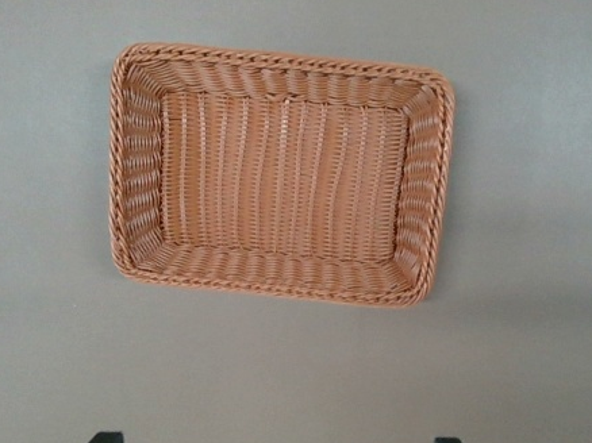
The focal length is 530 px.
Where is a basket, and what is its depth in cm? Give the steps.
Location: (273, 173)
Edge pixels: (111, 158), (443, 190)
Apparent span = sqrt((443 - 111)^2 + (190 - 158)^2) = 334 px
Physical span ≈ 34.5 cm
Depth = focal length * physical span / apparent span = 530 * 34.5 / 334 = 54.7 cm
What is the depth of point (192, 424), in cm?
66.3
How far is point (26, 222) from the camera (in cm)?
61.8
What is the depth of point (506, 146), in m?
0.584
